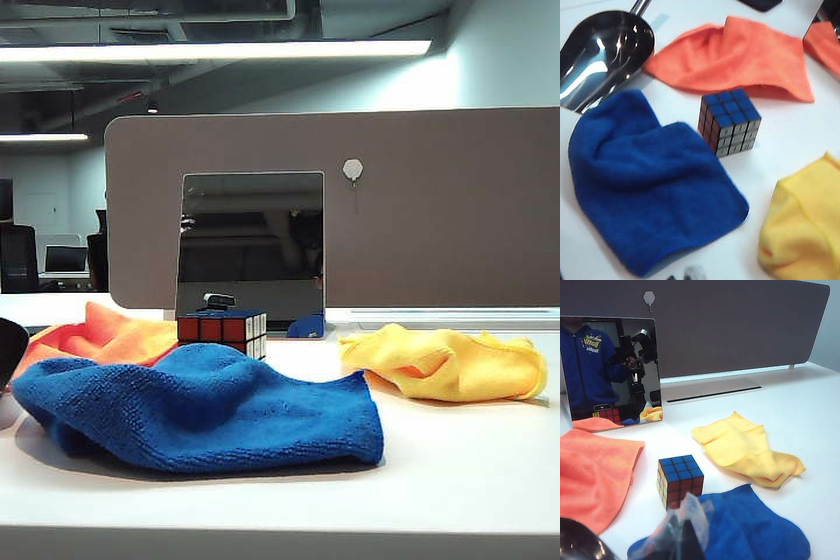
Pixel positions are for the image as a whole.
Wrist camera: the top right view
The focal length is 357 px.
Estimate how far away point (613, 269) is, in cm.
35.3
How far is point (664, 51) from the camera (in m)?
0.554
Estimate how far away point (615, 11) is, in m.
0.534
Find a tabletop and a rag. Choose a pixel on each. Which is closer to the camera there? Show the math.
Tabletop: at (788, 140), depth: about 49.2 cm
Rag: at (651, 179), depth: about 39.0 cm
Depths: 39.0 < 49.2
Closer: rag
